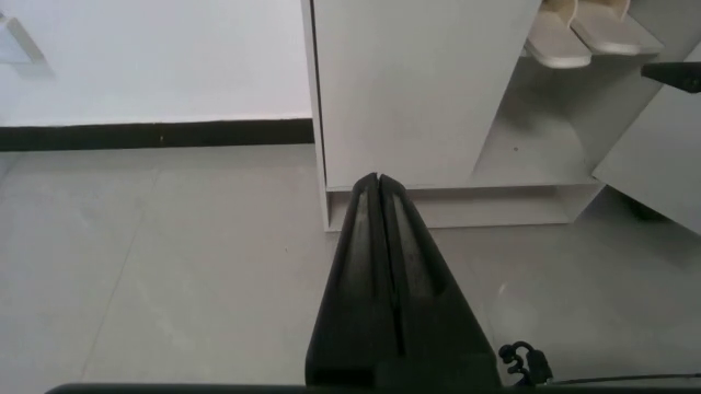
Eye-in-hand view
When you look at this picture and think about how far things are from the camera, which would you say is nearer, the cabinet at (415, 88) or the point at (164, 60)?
The cabinet at (415, 88)
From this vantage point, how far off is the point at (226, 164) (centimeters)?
64.8 centimeters
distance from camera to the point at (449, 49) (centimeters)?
33.3 centimeters
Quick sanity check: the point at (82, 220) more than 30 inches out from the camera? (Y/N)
N
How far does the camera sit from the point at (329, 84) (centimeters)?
35.3 centimeters
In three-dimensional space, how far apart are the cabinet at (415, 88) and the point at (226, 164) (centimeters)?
41.0 centimeters
